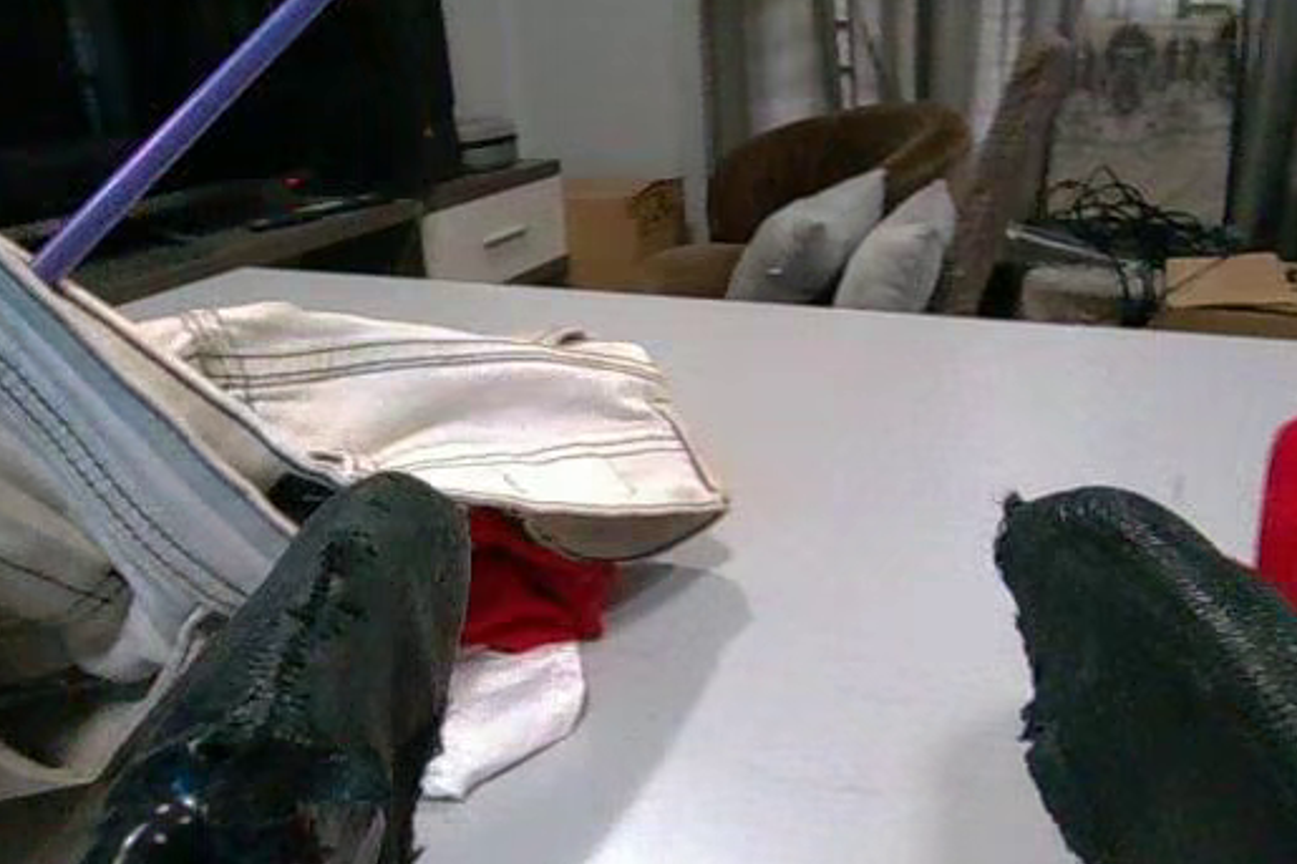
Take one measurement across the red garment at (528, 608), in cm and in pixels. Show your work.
Real size ≈ 3.8 cm
Edge pixels: (520, 650), (542, 546)
Size in the image = √((542 - 520)² + (650 - 546)²) = 106 px
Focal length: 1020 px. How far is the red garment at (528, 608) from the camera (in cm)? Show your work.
Depth = focal length · real size / size in the image = 1020 · 3.8 / 106 = 36.6 cm
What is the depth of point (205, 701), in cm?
6.4
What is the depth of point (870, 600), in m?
0.42
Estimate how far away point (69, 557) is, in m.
0.28
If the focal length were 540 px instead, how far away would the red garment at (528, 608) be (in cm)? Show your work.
Depth = focal length · real size / size in the image = 540 · 3.8 / 106 = 19.4 cm
